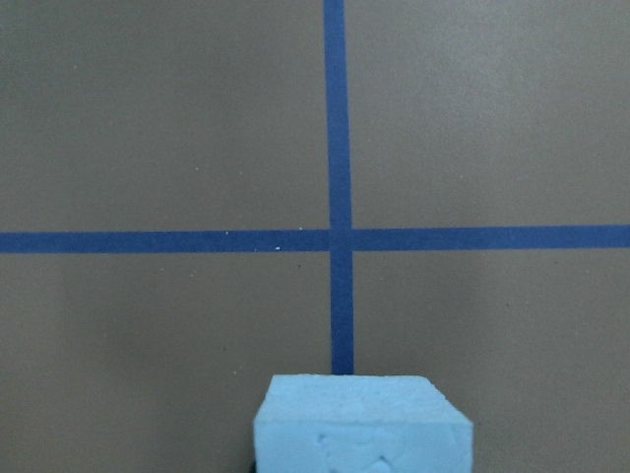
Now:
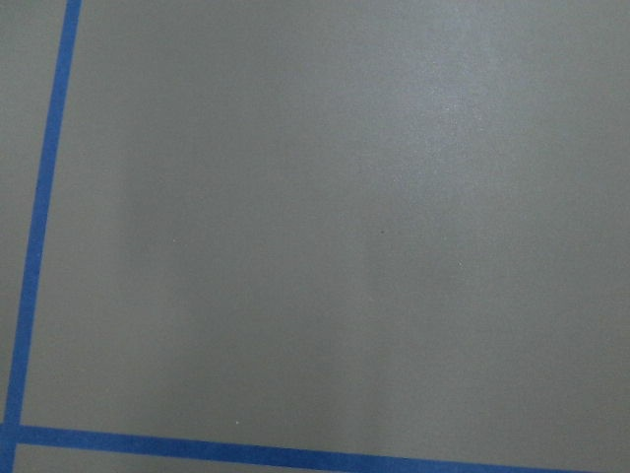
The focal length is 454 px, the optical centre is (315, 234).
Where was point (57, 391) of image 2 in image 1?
[393, 186]
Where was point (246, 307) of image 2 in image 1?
[623, 64]
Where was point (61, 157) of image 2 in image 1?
out of view
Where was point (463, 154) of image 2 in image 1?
out of view
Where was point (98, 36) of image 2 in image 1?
out of view
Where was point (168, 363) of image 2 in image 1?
[534, 138]
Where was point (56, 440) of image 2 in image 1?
[402, 245]
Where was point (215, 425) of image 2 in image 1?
[609, 207]
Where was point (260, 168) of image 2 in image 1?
out of view
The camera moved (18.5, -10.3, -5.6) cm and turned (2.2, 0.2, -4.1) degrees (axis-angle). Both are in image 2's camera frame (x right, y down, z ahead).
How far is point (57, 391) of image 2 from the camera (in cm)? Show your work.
Same point in image 1: (393, 186)
Lens distortion: small
Corrected for the turn = (393, 186) rotated by (-2.2, -0.2, 4.1) degrees = (394, 209)
Disparity in x = 394 - 57 = 337 px
Pixels from centre = 394 - 315 = 79 px
Depth = (focal length * move right - pixels from centre * move ahead) / disparity = (454 * 18.5 - 79 * (-5.6)) / 337 = (8399 - (-442.4)) / 337 = 8841.4 / 337 = 26.2 cm
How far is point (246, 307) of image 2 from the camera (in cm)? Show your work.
Same point in image 1: (623, 64)
Lens distortion: small
Corrected for the turn = (623, 64) rotated by (-2.2, -0.2, 4.1) degrees = (627, 106)
Disparity in x = 627 - 246 = 381 px
Pixels from centre = 627 - 315 = 312 px
Depth = (focal length * move right - pixels from centre * move ahead) / disparity = (454 * 18.5 - 312 * (-5.6)) / 381 = (8399 - (-1747.2)) / 381 = 10146.2 / 381 = 26.6 cm
